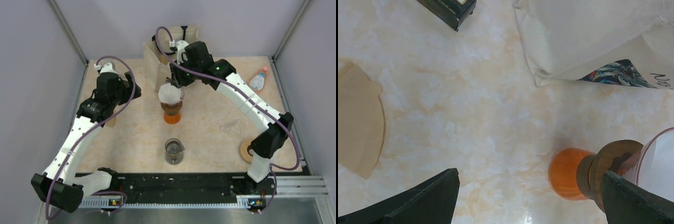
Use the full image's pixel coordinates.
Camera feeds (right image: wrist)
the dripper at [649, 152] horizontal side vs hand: Right.
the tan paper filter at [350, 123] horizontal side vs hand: Left.
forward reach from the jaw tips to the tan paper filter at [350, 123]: 5.8 inches.
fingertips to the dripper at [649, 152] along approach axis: 2.2 inches.
